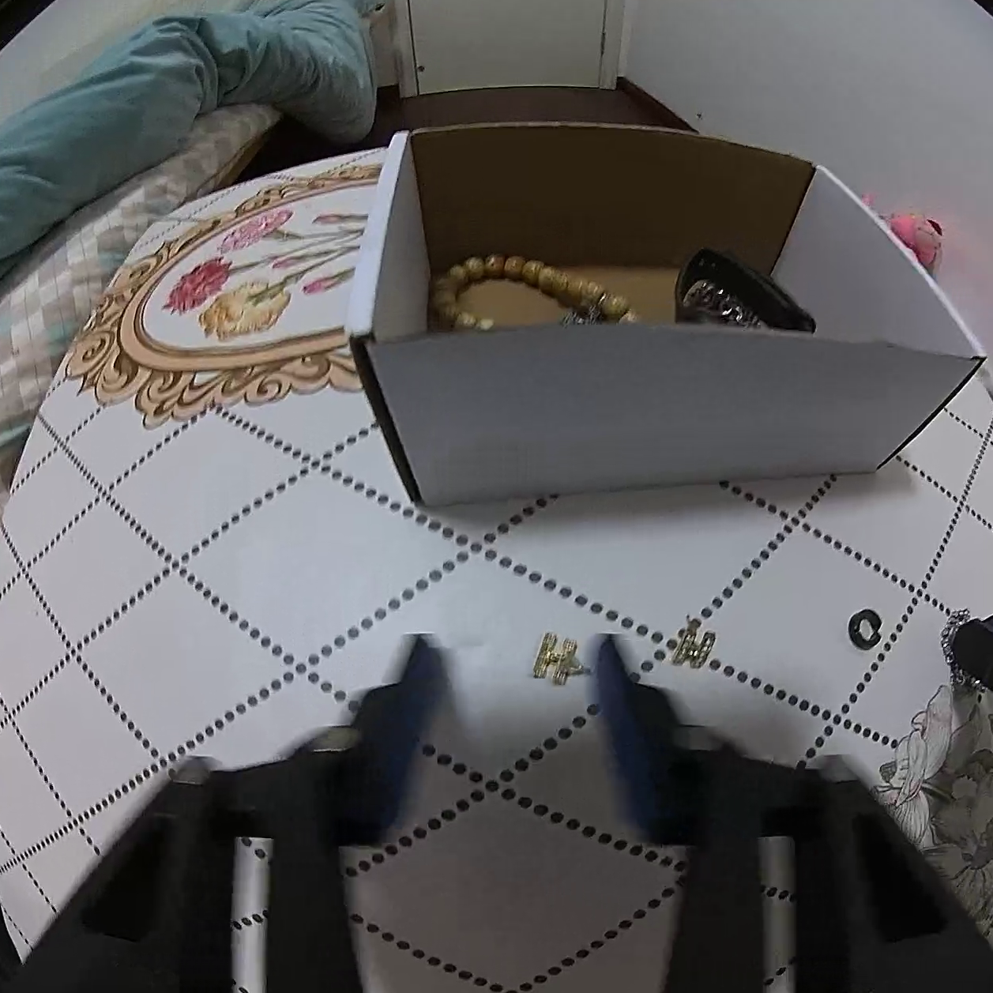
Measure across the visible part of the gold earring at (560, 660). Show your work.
Real span ≈ 1.4 cm
Opposite edges: (536, 653), (584, 668)
Apparent span = √((584 − 536)² + (668 − 653)²) = 50 px
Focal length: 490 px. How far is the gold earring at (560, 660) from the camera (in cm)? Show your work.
Distance from the camera = focal length × real span / apparent span = 490 × 1.4 / 50 = 13.7 cm
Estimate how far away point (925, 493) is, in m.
0.147
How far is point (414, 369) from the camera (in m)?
0.091
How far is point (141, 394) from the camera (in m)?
0.172
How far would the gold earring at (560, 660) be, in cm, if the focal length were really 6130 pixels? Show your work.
Distance from the camera = focal length × real span / apparent span = 6130 × 1.4 / 50 = 171.6 cm
